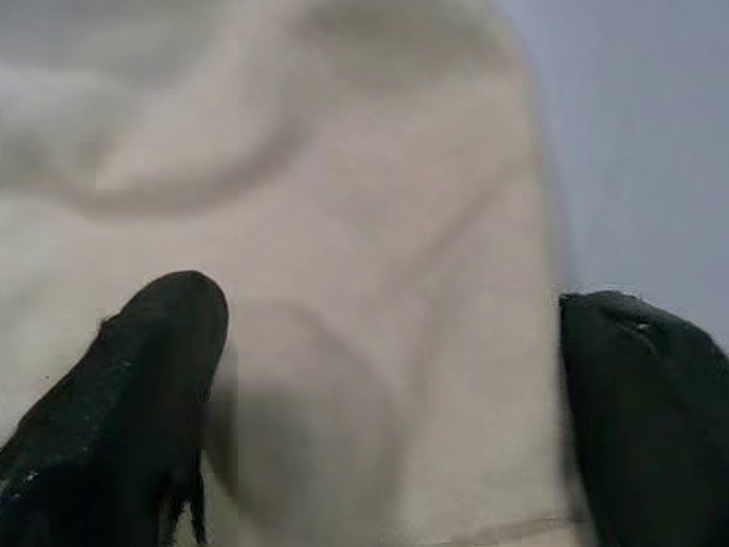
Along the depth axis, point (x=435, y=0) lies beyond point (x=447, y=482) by 3.3 cm.
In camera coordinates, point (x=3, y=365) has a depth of 10.8 cm.
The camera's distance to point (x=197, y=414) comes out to 7.9 cm.
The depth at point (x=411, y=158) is 11.4 cm.
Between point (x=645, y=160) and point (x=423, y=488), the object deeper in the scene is point (x=645, y=160).
